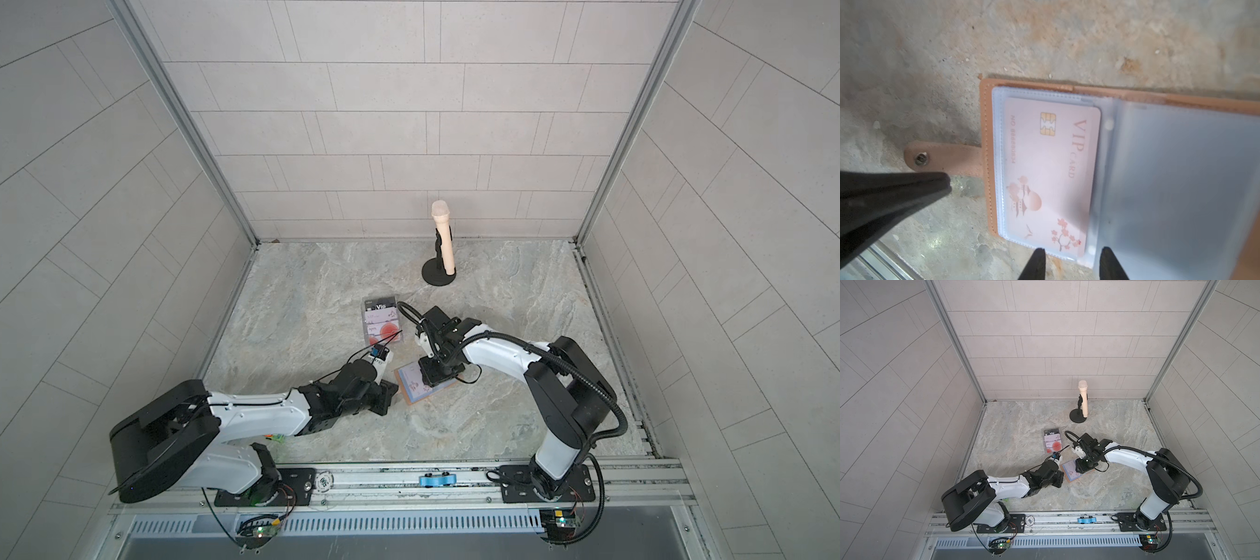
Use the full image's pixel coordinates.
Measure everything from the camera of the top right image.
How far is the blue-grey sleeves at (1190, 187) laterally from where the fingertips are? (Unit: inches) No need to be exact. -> 2 inches to the right
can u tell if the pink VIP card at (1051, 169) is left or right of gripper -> left
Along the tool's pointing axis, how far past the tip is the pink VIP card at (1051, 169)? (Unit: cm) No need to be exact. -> roughly 4 centimetres
